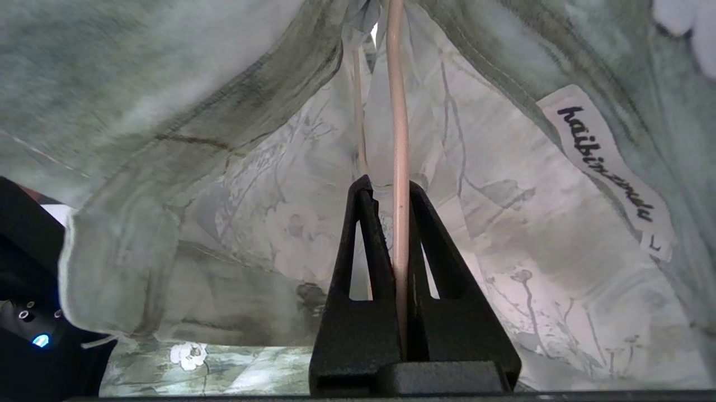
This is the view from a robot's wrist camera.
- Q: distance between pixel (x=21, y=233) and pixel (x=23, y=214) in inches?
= 0.7
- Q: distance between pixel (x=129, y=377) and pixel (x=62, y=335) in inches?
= 3.2
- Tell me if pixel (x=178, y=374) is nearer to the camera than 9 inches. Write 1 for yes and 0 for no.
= 0
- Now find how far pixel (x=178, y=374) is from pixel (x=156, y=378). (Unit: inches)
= 0.9
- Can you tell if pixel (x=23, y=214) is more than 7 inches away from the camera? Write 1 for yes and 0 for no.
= 1
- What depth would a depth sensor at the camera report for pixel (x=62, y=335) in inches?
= 14.2
